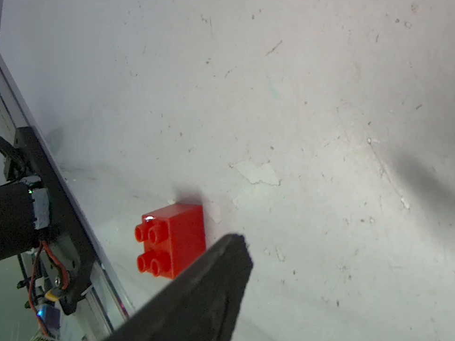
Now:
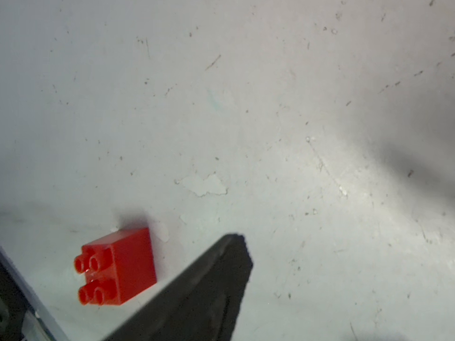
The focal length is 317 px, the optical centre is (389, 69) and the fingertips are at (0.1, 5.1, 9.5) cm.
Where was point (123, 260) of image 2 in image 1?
[178, 236]
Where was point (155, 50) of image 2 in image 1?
[218, 31]
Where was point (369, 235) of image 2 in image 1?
[432, 257]
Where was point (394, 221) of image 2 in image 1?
out of view
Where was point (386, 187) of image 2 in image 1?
out of view
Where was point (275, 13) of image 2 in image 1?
[342, 0]
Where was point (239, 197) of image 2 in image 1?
[292, 191]
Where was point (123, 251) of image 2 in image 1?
[178, 226]
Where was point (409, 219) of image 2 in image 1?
out of view
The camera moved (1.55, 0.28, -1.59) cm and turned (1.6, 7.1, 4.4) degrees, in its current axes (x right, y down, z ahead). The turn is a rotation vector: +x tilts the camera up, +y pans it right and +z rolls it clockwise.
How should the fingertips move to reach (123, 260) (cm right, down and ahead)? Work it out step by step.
Match in image 1: (178, 236)
Lens distortion: small
With the camera's turn undone = (178, 236) rotated by (-1.6, -7.1, -4.4) degrees = (128, 284)
Shift in y = 284 - 260 = 24 px
Pixels from centre = 284 - 69 = 215 px
Depth = (focal length * move down - pixels from centre * move ahead) / shift = (317 * 0.28 - 215 * (-1.59)) / 24 = (88.76 - (-341.85)) / 24 = 430.61 / 24 = 17.9 cm
Right of the camera ≈ -15.1 cm
Down from the camera ≈ 10.1 cm
From the fingertips = (right, down, depth) - fingertips = (-15.1, 10.1, 17.9) - (0.1, 5.1, 9.5) = (-15.2, 5.0, 8.4) cm
Between the fingers? no
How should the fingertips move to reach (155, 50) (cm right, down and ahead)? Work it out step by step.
Match in image 1: (218, 31)
Lens distortion: small
With the camera's turn undone = (218, 31) rotated by (-1.6, -7.1, -4.4) degrees = (162, 53)
Shift in x = 162 - 155 = 7 px, too small to triangulate
Estimated depth ≈ 18.9 cm
Right of the camera = (x - centre x) * depth / focal length = (155 - 389) * 18.9 / 317 = -14.0 cm
Down from the camera = (y - centre y) * depth / focal length = (50 - 69) * 18.9 / 317 = -1.1 cm
From the fingertips = (right, down, depth) - fingertips = (-14.0, -1.1, 18.9) - (0.1, 5.1, 9.5) = (-14.1, -6.2, 9.4) cm
Between the fingers? no
